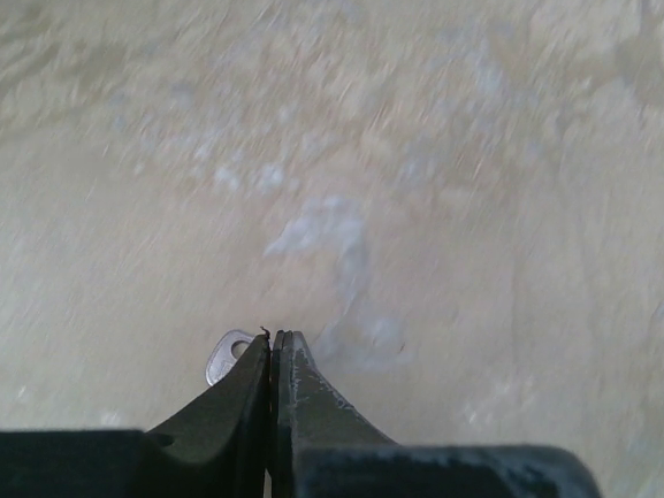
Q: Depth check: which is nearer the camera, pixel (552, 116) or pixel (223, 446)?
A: pixel (223, 446)
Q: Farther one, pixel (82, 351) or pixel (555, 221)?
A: pixel (555, 221)
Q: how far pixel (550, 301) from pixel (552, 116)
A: 6.5cm
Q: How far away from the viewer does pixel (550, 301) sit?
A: 16.8cm
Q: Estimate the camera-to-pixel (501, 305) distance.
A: 16.6cm
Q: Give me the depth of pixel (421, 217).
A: 16.6cm
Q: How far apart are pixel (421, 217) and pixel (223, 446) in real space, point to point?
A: 11.3cm
